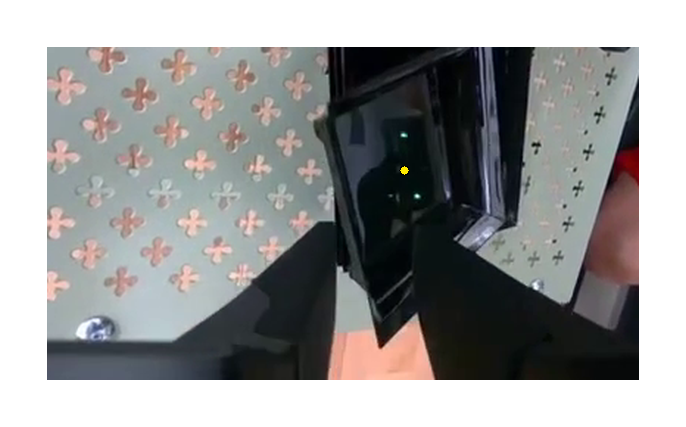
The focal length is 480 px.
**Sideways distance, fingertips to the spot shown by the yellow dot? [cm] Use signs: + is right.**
0.8

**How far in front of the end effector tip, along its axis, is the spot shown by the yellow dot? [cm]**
3.0

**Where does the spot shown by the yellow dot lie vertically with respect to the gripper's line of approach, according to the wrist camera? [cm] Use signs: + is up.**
0.8

